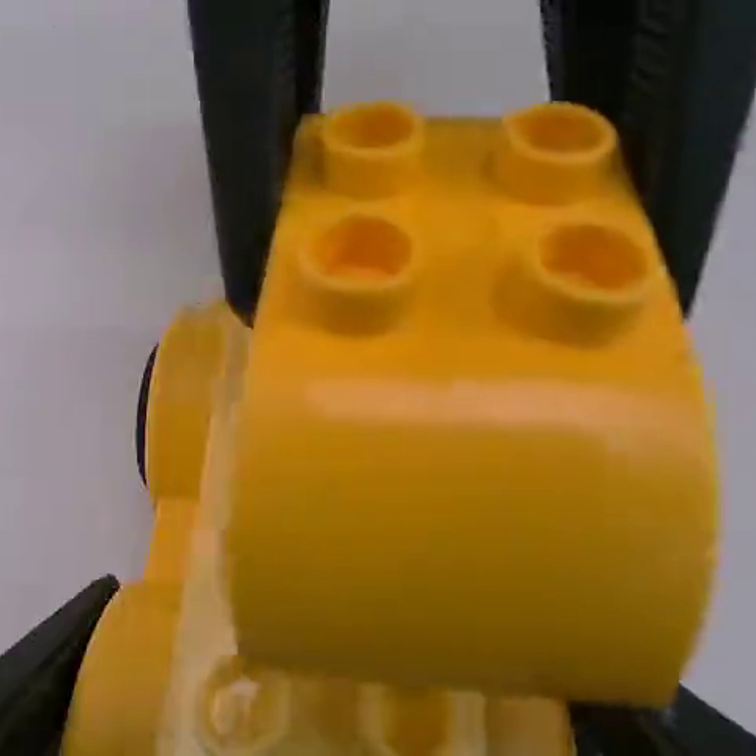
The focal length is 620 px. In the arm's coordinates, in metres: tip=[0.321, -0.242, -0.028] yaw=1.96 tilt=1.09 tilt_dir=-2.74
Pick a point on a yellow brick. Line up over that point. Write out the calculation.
Yellow brick: at (473, 518)
Where the gripper would land: (317, 607)
Error right in the picture ≈ 0.012 m
Error up in the picture ≈ -0.011 m, ignoring height (the point only appears above the landing spot because of the viewpoint)
Picture right, in the arm's axes = (cos(yaw), sin(yaw)) = (cos(1.96), sin(1.96)) = (-0.379, 0.925)
Picture up, in the arm's axes = (-sin(yaw), cos(yaw)) = (-0.925, -0.379)
Move = error right × picture right + error up × picture up = 0.012 × (-0.379, 0.925) + (-0.011) × (-0.925, -0.379) = (0.006, 0.015) m
New position = tip + move = (0.321, -0.242) + (0.006, 0.015) = (0.327, -0.227) m
Length of the move = √(0.006² + 0.015²) = 0.016 m
Lined up already (within 0.02 m)? 0.016 < 0.02, so yes
